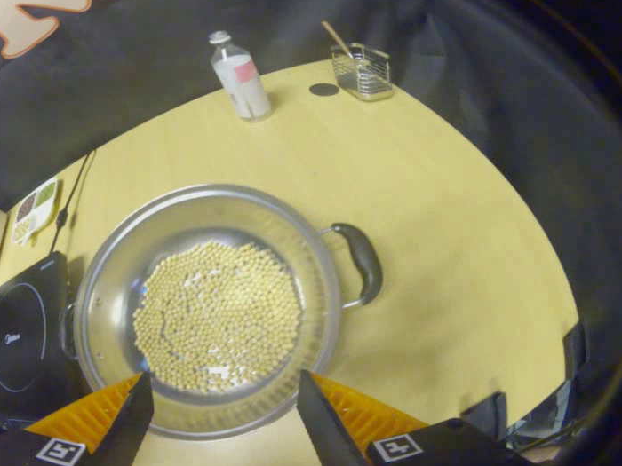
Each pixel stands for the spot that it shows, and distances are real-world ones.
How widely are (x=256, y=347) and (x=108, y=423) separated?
212 millimetres

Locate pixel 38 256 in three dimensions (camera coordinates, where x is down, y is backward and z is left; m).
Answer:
(0.036, -0.372, 0.529)

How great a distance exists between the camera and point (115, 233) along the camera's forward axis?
0.281 m

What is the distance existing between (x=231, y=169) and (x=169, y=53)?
32.8cm

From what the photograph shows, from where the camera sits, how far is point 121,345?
0.257m

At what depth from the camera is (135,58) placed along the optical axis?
0.379 m

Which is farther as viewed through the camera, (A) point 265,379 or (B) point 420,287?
(B) point 420,287

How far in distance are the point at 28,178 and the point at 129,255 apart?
53.8 cm

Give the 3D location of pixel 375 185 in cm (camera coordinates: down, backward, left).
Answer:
(-7.0, -36.8, -8.7)

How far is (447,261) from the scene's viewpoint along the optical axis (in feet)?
1.007

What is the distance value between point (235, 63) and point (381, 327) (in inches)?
16.79

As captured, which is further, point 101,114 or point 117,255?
point 101,114

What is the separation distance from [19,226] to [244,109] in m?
0.594

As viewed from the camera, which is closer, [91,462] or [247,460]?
[91,462]

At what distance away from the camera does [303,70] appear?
1.815ft

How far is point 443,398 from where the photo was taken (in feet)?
0.752

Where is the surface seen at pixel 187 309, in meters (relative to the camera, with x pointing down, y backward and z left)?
(0.101, -0.299, 0.141)

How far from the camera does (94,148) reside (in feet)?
1.677

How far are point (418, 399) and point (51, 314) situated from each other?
0.479 m

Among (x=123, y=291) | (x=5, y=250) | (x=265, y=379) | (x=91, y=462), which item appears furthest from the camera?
(x=5, y=250)

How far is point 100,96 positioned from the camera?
410 millimetres

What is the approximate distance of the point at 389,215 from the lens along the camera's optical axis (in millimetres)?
343

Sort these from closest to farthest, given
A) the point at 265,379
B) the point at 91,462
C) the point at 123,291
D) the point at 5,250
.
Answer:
1. the point at 91,462
2. the point at 265,379
3. the point at 123,291
4. the point at 5,250
